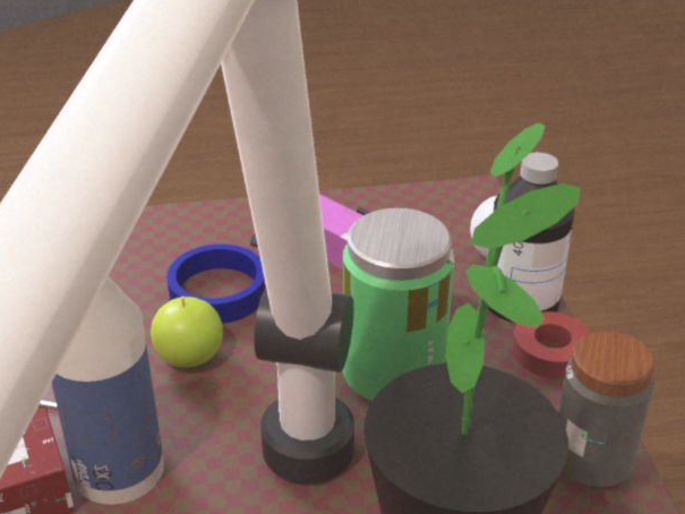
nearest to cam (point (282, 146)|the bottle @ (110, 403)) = point (282, 146)
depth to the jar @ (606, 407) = 70.7 centimetres
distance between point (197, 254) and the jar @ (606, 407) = 42.5 centimetres
